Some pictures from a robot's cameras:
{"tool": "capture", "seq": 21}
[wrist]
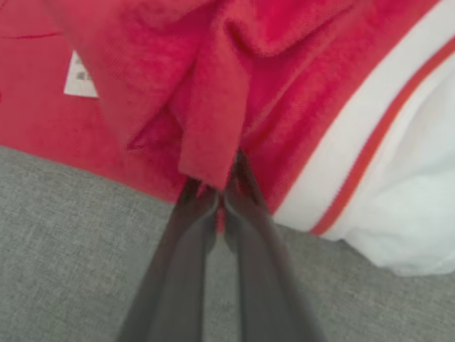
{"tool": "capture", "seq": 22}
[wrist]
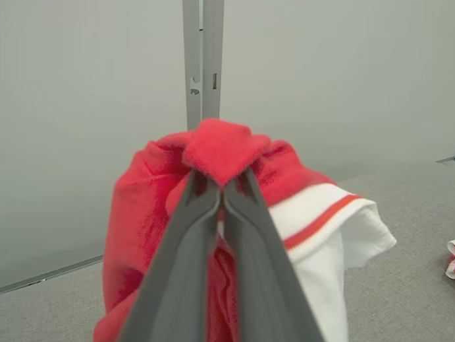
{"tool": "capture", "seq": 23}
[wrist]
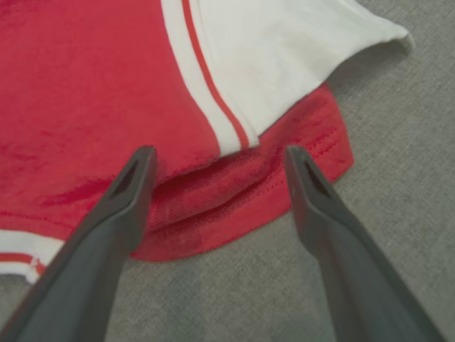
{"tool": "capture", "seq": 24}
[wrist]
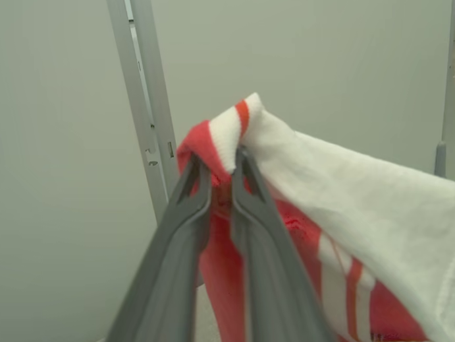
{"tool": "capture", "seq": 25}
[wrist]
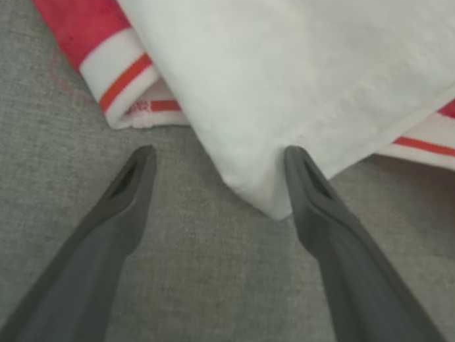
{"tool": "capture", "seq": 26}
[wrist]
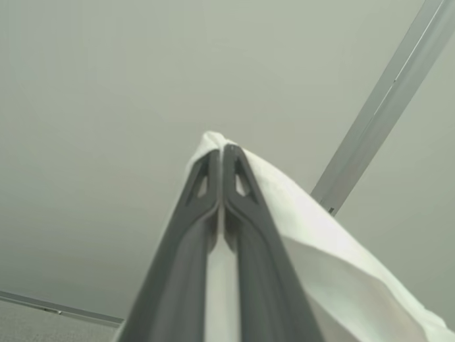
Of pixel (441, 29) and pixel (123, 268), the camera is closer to pixel (441, 29).
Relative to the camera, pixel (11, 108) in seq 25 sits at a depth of 9.2 cm.
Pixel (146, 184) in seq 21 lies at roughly 11.5 cm from the camera.
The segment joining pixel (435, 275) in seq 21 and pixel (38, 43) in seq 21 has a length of 16.8 cm.
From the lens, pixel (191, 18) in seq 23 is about 14.3 cm away.
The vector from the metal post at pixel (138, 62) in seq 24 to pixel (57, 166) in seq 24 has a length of 24.6 cm.
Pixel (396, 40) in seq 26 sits 53.7 cm from the camera.
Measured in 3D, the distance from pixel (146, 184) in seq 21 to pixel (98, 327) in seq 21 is 5.7 cm.
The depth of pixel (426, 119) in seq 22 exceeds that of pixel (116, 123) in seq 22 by 41.8 cm.
